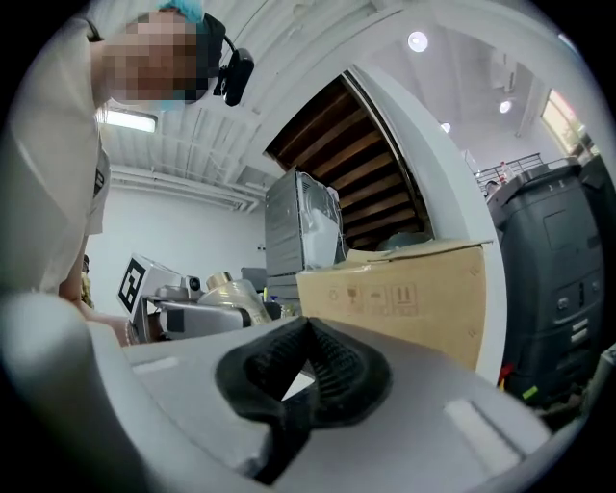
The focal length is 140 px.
From the viewpoint of this photo, point <175, 226> is 1.8 m away.
From the viewpoint of this photo, point <178, 206> is 1.8 m away.
From the viewpoint of this photo, point <235, 174> is 1.8 m away.
